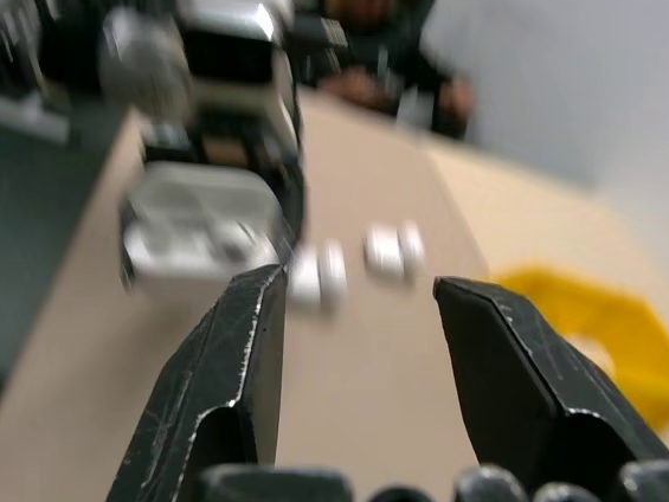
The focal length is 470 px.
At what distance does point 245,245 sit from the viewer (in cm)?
16.3

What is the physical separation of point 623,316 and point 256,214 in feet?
1.27

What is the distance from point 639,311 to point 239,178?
401 mm

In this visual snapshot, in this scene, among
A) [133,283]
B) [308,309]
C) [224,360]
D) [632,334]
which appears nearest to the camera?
[224,360]

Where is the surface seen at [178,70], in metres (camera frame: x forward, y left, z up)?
(0.212, 0.071, 0.082)

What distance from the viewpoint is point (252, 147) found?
0.701ft

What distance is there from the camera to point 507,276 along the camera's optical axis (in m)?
0.37

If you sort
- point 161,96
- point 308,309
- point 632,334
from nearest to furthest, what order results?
point 161,96 < point 308,309 < point 632,334

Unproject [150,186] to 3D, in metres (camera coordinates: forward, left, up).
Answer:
(0.164, 0.064, 0.023)

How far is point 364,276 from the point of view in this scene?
426mm

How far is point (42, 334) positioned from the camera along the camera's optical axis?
27.0 centimetres

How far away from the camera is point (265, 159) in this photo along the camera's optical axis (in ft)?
0.70

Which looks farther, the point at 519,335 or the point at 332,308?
the point at 332,308

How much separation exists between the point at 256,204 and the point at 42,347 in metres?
0.18

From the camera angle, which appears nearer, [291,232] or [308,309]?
[291,232]

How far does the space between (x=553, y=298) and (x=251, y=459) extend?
1.277 ft

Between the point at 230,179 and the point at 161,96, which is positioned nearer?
the point at 230,179

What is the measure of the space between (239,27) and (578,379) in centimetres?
17.4

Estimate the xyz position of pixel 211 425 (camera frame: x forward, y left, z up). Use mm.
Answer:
(58, 15, -22)

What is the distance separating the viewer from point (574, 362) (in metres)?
0.06

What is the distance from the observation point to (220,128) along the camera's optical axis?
8.35 inches

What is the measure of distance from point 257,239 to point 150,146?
7.7 cm

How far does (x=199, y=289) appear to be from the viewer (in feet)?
0.53
